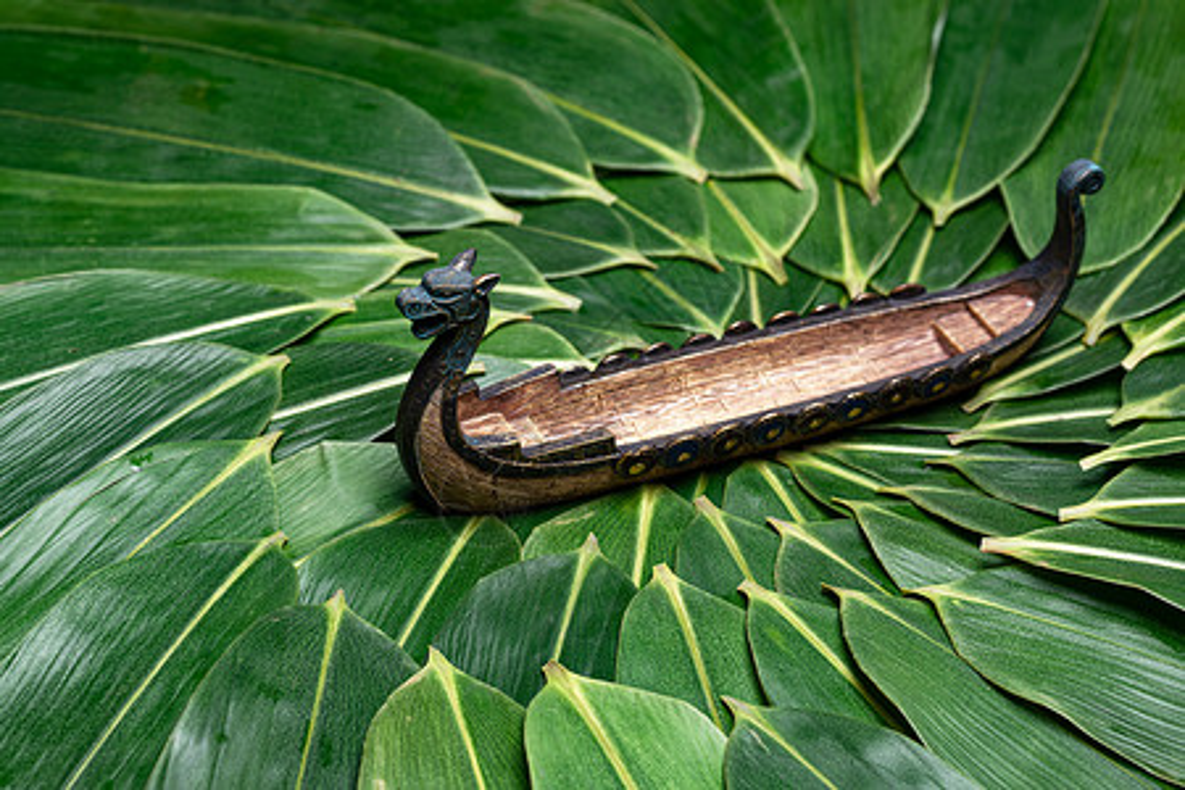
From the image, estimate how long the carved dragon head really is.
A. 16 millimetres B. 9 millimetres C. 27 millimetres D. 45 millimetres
C.
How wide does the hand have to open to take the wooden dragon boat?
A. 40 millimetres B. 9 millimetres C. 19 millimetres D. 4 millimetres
A.
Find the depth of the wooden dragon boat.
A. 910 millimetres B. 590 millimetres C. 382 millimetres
B.
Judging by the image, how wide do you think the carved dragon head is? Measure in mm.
17 millimetres
